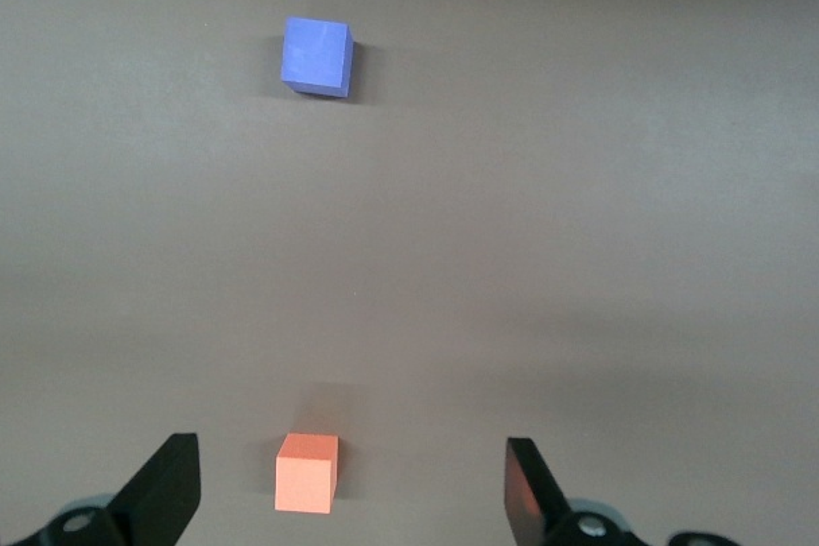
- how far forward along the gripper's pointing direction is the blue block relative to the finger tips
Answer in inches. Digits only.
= 14.5
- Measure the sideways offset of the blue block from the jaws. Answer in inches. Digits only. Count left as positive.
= 2.3
